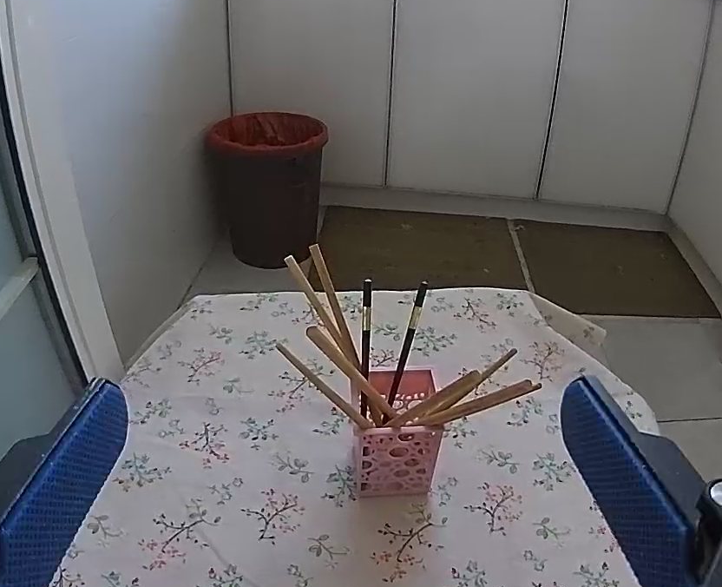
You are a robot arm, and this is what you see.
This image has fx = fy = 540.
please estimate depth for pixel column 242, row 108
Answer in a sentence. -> I'd say 125.5 centimetres.
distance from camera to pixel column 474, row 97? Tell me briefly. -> Roughly 119.1 centimetres.
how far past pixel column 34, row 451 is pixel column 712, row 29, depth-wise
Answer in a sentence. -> Depth difference is 90.5 centimetres.
